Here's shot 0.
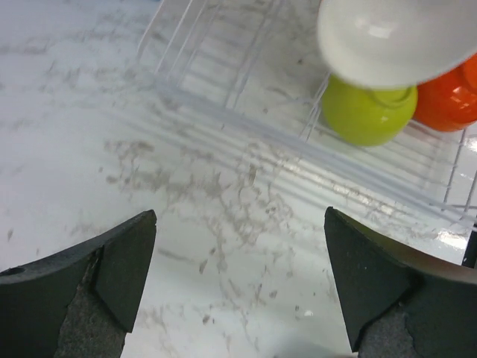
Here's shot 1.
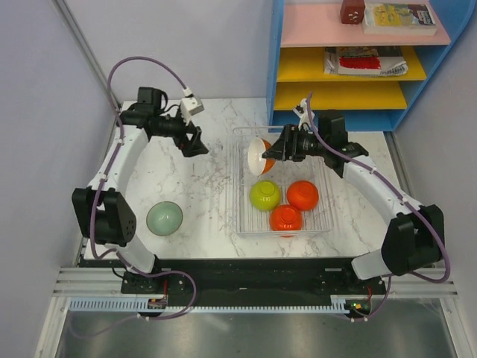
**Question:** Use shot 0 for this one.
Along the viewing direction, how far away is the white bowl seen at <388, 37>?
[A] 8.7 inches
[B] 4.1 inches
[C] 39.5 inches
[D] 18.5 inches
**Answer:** [A] 8.7 inches

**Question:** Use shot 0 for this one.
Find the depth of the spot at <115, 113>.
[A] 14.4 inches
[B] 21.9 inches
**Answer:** [A] 14.4 inches

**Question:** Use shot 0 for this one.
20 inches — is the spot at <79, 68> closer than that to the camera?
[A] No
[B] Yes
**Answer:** [B] Yes

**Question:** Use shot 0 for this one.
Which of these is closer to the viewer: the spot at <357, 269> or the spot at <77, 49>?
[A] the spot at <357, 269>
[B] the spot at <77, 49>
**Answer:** [A] the spot at <357, 269>

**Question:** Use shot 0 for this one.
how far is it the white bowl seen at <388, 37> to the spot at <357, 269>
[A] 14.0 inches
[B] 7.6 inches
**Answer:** [B] 7.6 inches

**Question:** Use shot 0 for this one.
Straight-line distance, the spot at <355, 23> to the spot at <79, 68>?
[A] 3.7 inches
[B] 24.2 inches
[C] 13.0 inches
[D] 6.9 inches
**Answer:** [C] 13.0 inches

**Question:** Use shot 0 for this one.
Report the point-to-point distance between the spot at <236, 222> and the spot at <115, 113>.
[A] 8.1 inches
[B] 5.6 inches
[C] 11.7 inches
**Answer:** [A] 8.1 inches

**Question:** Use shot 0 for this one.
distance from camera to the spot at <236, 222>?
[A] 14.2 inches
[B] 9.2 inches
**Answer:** [A] 14.2 inches

